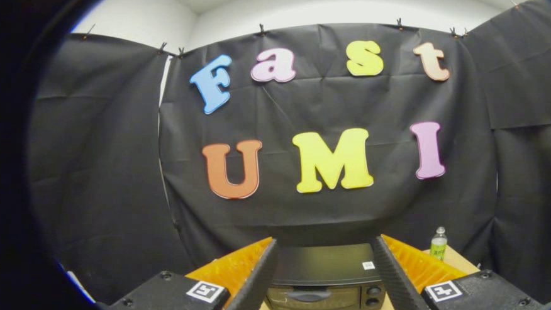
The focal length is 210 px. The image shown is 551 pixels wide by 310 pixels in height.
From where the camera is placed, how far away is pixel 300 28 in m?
1.06

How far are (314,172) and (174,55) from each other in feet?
4.69

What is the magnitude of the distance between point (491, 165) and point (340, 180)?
0.90m

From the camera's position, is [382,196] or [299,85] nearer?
[382,196]

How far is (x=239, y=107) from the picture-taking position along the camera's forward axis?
1.11 metres

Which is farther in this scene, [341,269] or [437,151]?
[437,151]

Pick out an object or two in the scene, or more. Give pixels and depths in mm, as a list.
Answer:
- green label (438, 244): 484 mm
- black toaster oven (324, 284): 416 mm

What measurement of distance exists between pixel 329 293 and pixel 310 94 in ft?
3.19

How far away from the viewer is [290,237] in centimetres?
94.6

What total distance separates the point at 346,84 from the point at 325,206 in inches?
27.89

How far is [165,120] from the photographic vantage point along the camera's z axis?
117.2cm

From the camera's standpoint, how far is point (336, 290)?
0.40 metres

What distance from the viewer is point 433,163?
2.594 ft

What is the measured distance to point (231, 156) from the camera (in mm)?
1086

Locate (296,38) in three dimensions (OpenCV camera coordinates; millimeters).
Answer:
(74, -805, 1059)

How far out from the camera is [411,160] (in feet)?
2.71

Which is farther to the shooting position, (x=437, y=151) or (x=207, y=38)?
(x=207, y=38)

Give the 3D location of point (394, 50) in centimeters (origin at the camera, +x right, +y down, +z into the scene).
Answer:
(62.3, -71.1, 89.1)
